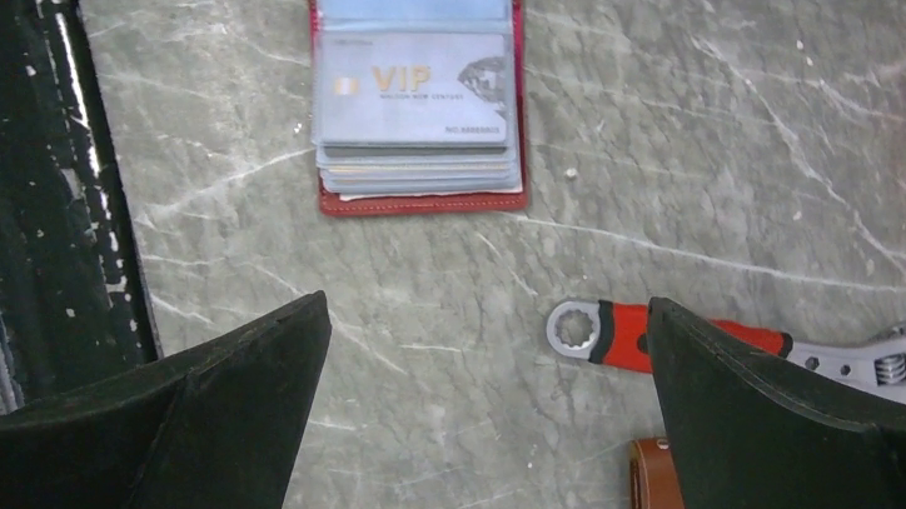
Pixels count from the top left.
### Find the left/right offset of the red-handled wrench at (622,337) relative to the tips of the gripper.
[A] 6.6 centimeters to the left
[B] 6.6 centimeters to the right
[B]

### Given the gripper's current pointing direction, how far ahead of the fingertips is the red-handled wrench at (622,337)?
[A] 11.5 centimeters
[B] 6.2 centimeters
[B]

